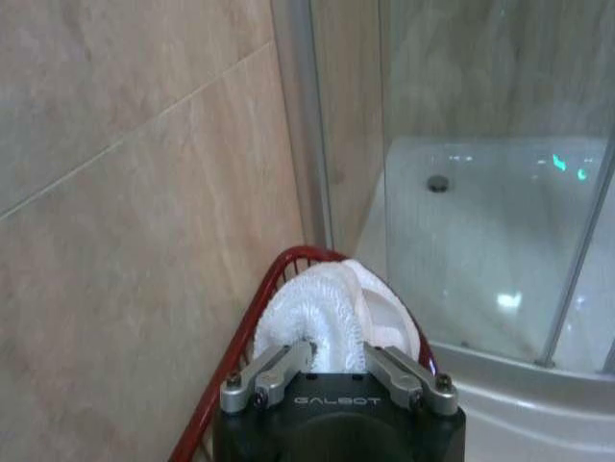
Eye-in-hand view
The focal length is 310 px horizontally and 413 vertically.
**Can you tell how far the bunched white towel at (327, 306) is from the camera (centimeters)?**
16.5

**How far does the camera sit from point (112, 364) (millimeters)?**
274

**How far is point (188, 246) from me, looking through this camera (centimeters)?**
33.7

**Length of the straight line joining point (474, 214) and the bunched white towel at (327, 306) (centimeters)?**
37.3

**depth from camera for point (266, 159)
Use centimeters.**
44.0

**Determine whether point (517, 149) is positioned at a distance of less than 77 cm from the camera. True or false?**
true

